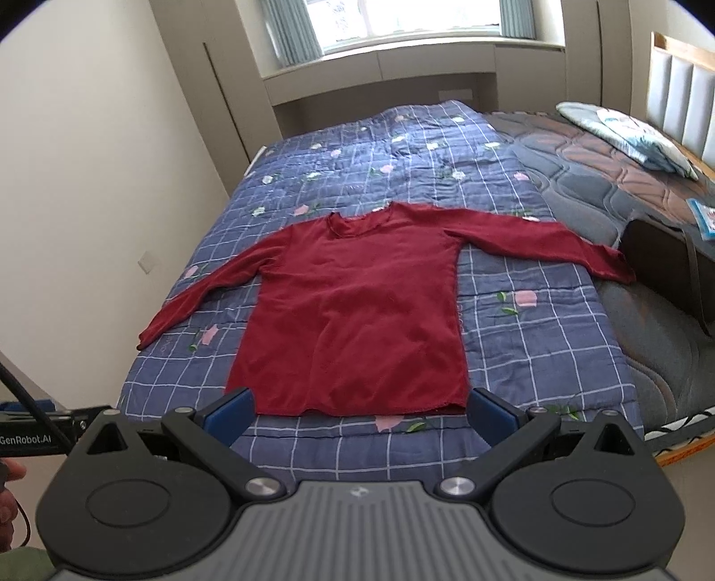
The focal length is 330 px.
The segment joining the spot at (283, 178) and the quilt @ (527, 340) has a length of 100.0 cm.
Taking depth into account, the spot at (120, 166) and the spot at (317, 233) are 131.8 cm apart.
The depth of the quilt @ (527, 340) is 47.2 cm.
